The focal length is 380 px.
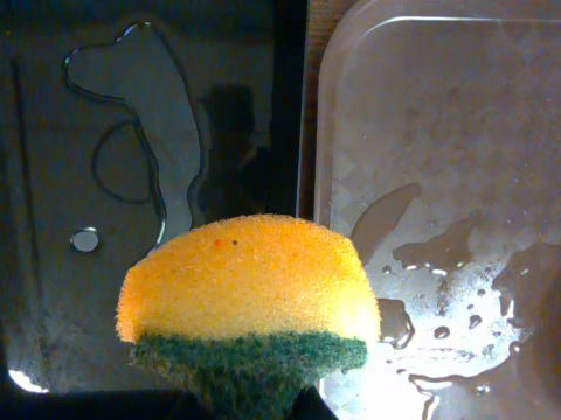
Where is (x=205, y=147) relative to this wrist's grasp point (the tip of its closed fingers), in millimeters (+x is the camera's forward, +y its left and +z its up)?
(103, 32, 67)

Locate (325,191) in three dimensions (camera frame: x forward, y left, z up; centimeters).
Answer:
(21.3, -2.4, 1.0)

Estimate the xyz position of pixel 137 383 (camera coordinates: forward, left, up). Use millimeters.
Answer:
(229, 89, -108)

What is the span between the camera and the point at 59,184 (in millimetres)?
192

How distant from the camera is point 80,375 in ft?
0.729

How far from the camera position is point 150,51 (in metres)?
0.182

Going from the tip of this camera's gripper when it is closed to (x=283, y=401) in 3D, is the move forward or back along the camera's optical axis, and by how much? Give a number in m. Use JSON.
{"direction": "back", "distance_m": 0.036}

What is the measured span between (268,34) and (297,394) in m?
0.173

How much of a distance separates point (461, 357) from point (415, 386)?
0.036 meters

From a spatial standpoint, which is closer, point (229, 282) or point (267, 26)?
point (229, 282)

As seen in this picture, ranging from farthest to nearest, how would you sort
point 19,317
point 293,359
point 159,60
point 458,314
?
point 458,314 > point 19,317 > point 159,60 > point 293,359

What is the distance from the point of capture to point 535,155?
0.225 meters

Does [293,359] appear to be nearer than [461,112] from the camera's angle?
Yes

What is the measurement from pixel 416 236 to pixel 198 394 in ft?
0.631

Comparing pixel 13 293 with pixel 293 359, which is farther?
pixel 13 293

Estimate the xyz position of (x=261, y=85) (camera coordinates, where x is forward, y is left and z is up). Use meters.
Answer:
(0.194, 0.010, 0.064)

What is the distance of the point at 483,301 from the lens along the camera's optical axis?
247 millimetres

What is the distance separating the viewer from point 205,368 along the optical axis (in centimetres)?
7.1

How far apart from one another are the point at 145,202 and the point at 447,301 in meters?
0.192

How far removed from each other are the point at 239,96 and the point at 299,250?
0.135 meters

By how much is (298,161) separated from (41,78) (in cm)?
13.5

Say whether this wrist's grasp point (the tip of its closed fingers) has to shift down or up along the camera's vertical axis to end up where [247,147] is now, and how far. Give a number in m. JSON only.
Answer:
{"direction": "up", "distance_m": 0.067}

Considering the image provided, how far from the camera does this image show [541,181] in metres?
0.230

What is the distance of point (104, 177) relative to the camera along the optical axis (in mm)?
194

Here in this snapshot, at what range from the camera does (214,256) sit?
7.6cm

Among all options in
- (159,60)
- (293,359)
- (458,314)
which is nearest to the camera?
(293,359)

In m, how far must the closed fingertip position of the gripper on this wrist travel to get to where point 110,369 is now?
0.173
